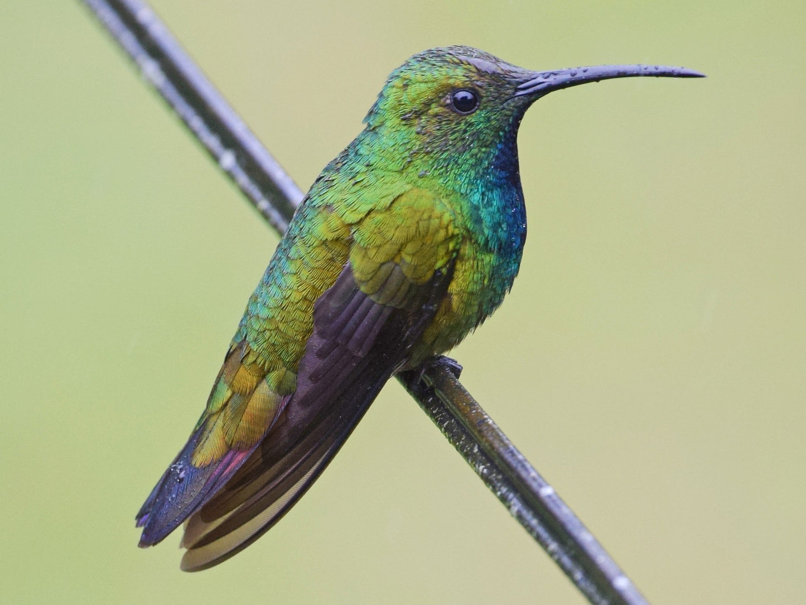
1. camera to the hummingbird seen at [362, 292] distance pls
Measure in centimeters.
20.0 centimeters
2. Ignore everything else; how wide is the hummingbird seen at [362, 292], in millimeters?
27 millimeters
